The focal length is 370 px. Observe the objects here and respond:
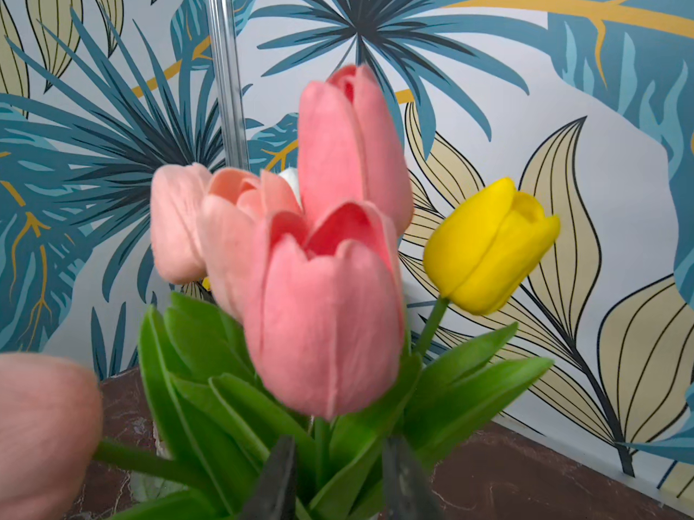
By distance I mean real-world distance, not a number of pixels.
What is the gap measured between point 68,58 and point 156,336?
0.600 metres

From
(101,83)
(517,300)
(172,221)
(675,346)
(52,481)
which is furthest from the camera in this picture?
(101,83)

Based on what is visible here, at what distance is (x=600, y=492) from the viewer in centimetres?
38.9

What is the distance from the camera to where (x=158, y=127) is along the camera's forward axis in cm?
62.1

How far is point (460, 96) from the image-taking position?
0.441 metres

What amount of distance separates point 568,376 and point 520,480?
0.413 ft

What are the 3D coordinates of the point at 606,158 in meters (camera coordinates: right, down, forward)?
(0.258, -0.095, 0.368)

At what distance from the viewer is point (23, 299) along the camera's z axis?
1.729ft

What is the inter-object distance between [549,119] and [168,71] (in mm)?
594

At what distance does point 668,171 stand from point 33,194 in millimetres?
764

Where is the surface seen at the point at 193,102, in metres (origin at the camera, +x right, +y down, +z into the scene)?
(-0.285, -0.272, 0.658)

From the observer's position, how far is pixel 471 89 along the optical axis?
43.1 cm

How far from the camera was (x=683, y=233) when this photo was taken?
34.7cm

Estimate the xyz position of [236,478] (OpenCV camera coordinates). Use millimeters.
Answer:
(-35, 64, 119)

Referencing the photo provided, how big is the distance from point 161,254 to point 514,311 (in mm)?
439

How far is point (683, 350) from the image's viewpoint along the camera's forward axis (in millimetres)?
370

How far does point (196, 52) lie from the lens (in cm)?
64.4

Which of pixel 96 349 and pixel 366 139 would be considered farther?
pixel 96 349

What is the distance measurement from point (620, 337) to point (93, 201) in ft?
2.402

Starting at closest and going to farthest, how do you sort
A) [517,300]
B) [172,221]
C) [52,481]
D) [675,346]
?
1. [52,481]
2. [172,221]
3. [675,346]
4. [517,300]

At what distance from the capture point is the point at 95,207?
0.572 meters
